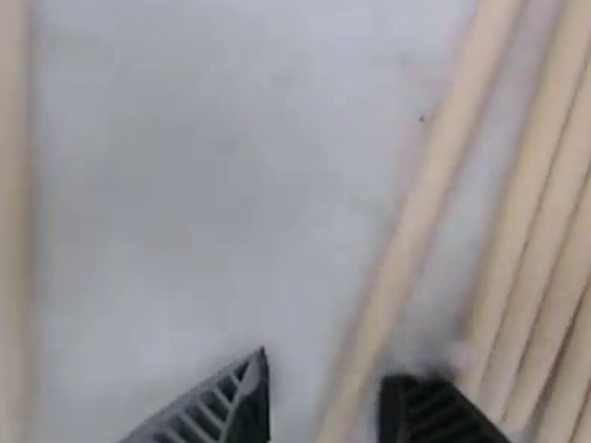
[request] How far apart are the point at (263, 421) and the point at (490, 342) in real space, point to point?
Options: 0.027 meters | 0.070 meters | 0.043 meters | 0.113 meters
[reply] 0.043 meters
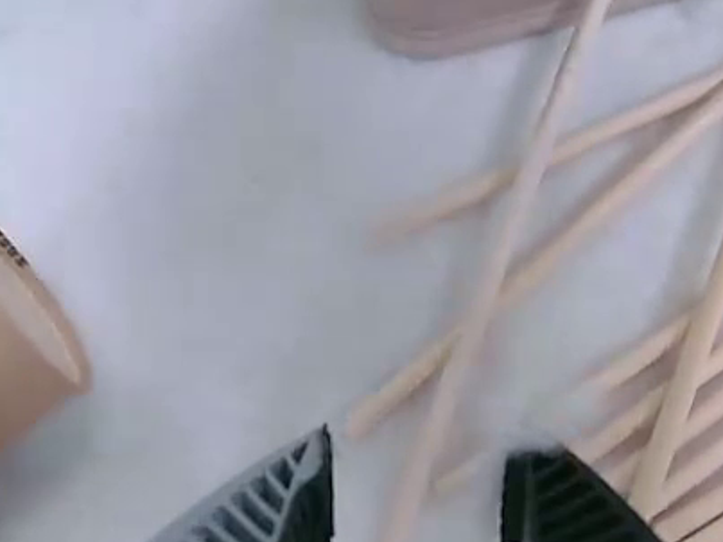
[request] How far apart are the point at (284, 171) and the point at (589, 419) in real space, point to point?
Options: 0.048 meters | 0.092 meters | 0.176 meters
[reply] 0.092 meters
